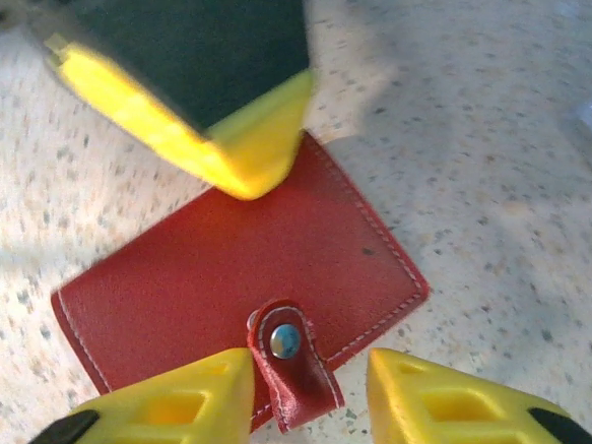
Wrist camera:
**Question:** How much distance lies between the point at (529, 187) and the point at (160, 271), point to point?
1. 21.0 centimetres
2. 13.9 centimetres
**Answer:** 2

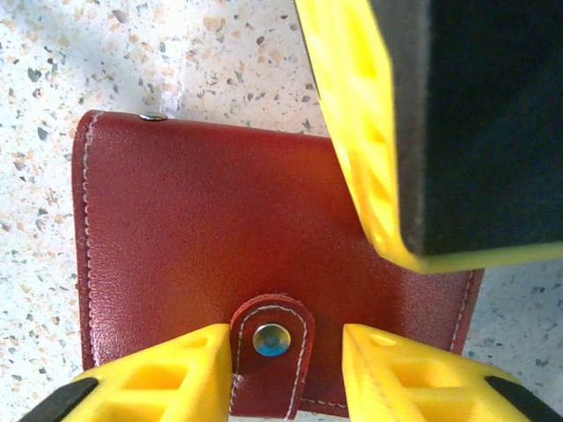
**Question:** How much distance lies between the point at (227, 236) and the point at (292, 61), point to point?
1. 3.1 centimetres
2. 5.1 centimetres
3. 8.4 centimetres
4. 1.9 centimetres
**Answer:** 2

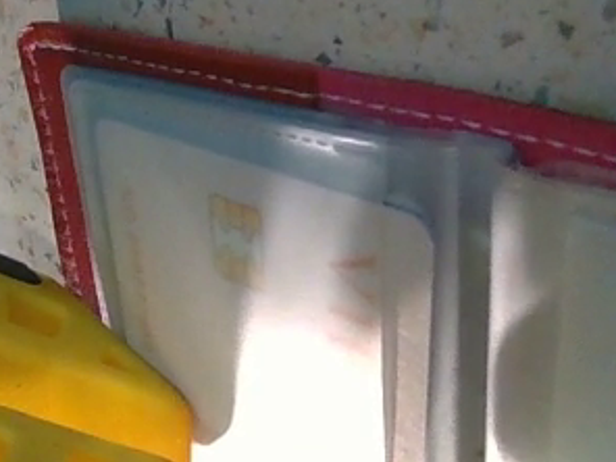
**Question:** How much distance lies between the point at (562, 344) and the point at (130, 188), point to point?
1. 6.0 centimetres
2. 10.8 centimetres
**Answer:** 1

